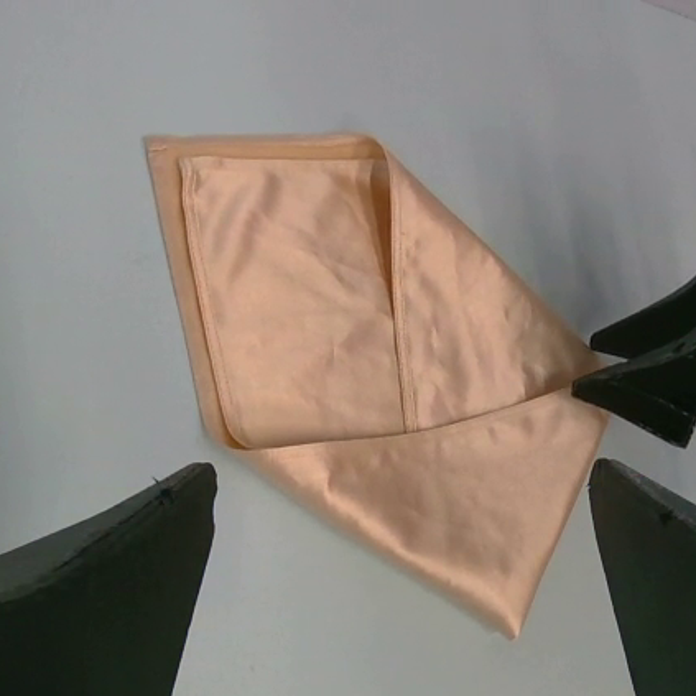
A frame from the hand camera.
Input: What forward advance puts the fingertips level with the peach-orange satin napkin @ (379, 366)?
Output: 0.200 m
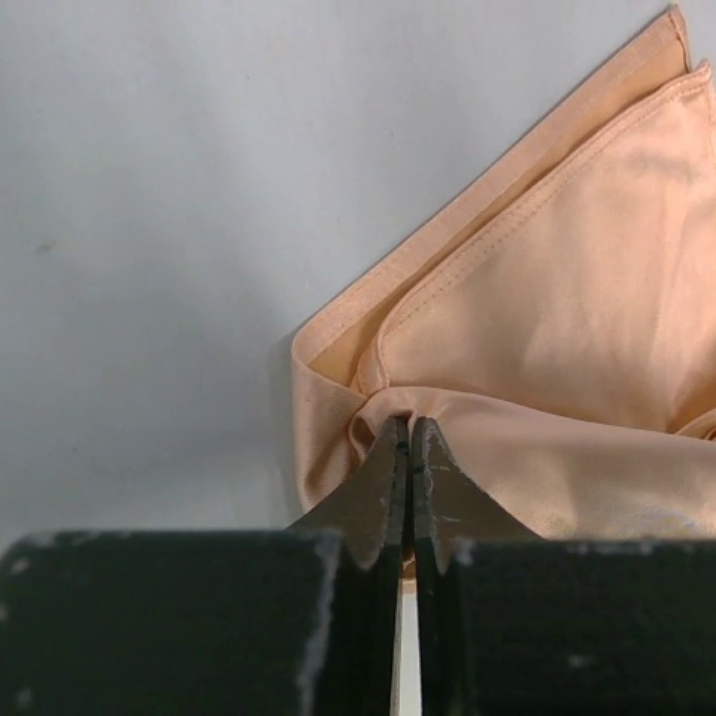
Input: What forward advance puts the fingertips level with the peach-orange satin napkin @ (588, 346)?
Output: 0.051 m
